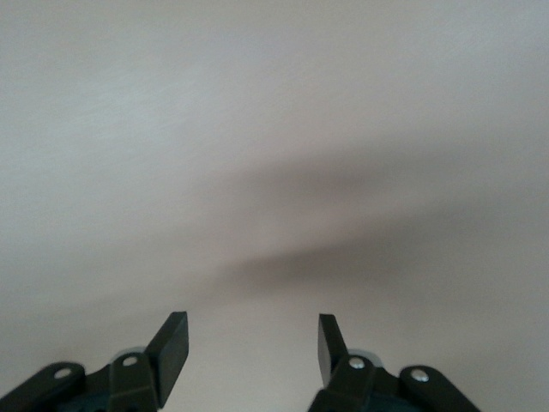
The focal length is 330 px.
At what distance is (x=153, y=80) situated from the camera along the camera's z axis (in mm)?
230

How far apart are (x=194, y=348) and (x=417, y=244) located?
7.85 inches

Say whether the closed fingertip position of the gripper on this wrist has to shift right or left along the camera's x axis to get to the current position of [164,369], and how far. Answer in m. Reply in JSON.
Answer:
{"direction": "left", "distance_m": 0.031}

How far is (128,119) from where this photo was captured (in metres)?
0.23

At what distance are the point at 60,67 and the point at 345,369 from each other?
0.838 feet

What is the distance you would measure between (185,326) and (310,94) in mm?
172

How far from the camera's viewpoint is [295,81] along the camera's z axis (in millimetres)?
234

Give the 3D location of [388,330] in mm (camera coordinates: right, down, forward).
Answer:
(93, 104, 277)

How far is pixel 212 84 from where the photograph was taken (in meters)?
0.23

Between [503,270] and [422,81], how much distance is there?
0.553 ft

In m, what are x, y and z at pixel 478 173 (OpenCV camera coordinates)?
(0.155, -0.026, 0.254)

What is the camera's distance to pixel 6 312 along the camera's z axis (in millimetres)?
258

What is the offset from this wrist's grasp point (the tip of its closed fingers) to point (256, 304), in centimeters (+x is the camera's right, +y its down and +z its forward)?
(-0.6, 1.8, 10.3)

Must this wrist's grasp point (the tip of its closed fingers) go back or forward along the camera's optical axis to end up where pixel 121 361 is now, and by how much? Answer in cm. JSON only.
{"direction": "back", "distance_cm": 5.4}

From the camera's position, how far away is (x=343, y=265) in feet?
0.86

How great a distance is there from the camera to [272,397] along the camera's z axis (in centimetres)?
28.4

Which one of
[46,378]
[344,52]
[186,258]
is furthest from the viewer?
[186,258]

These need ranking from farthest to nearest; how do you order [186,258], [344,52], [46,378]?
[186,258] > [344,52] > [46,378]

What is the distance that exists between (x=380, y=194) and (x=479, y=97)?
10.1 cm

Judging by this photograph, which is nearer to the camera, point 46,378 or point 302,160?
point 46,378

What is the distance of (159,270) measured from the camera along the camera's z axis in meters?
0.26

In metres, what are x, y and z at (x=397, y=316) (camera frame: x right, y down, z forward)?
(0.101, 0.091, 0.275)

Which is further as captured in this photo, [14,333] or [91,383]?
[14,333]

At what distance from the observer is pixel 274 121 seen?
239 mm

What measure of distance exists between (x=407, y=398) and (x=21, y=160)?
10.90 inches

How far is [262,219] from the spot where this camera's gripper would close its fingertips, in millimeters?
103

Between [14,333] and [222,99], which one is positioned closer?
[222,99]
